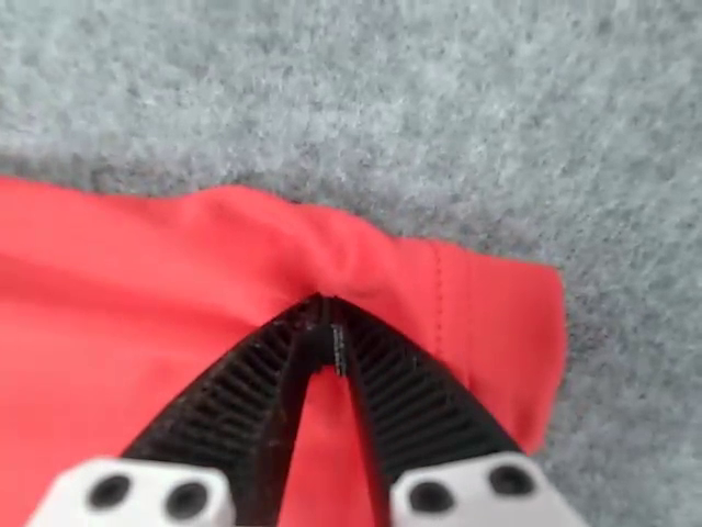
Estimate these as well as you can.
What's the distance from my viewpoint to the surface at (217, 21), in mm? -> 99 millimeters.
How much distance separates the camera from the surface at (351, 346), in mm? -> 111 millimeters.
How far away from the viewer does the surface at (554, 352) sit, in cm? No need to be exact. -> 12 centimeters.
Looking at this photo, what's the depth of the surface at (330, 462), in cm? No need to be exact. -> 13 centimeters.
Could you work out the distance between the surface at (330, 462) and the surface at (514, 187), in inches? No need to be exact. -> 3 inches.
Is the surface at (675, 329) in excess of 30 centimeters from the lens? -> No.
